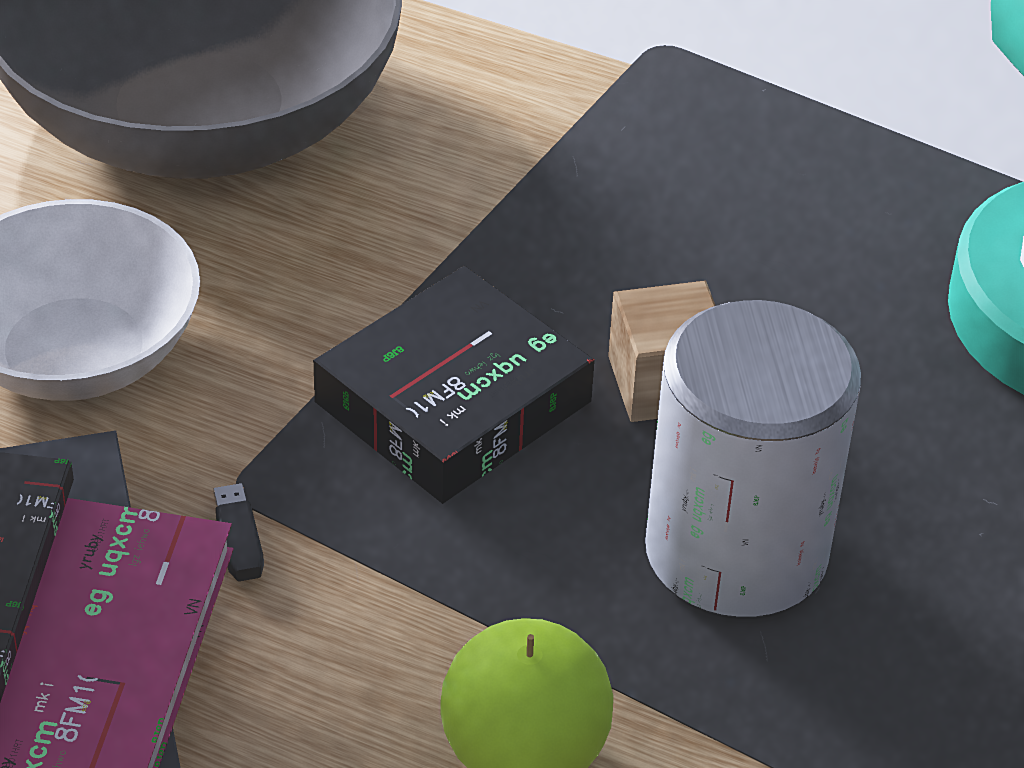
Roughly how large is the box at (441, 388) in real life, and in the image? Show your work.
True span: about 9.2 cm
Endpoints: (364, 441), (540, 320)
Span in pixels = sqrt((540 - 364)^2 + (441 - 320)^2) = 214 px
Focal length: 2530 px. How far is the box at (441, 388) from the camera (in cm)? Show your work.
Depth = focal length * true span / span in pixels = 2530 * 9.2 / 214 = 108.8 cm
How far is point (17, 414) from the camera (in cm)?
106.7
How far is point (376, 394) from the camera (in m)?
1.043
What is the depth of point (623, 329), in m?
1.063
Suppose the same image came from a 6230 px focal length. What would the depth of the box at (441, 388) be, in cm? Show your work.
Depth = focal length * true span / span in pixels = 6230 * 9.2 / 214 = 267.8 cm
